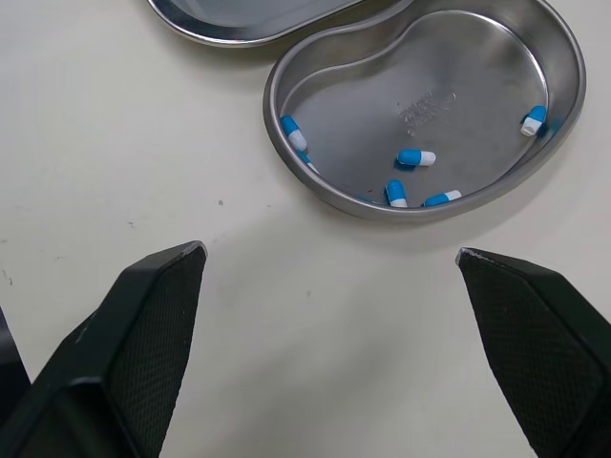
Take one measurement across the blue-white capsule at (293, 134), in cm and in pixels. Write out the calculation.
Actual span ≈ 2.0 cm
Endpoints: (284, 116), (303, 151)
Apparent span = √((303 − 284)² + (151 − 116)²) = 40 px
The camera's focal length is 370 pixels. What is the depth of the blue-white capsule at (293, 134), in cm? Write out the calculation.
Distance from the camera = focal length × actual span ÷ apparent span = 370 × 2.0 ÷ 40 = 18.5 cm
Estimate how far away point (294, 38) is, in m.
0.199
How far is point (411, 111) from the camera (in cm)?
20.2
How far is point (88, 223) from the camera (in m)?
0.167
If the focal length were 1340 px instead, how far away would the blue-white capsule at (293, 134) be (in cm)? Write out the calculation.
Distance from the camera = focal length × actual span ÷ apparent span = 1340 × 2.0 ÷ 40 = 67.0 cm
